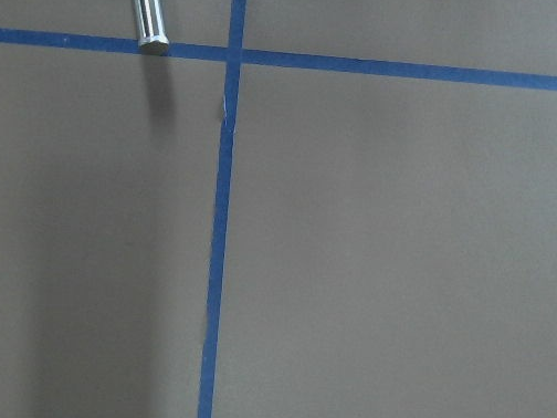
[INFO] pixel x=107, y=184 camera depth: 0.35 m.
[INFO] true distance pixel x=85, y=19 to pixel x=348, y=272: 0.26 m.
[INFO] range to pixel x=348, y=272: 0.37 m.
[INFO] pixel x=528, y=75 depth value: 0.37 m.
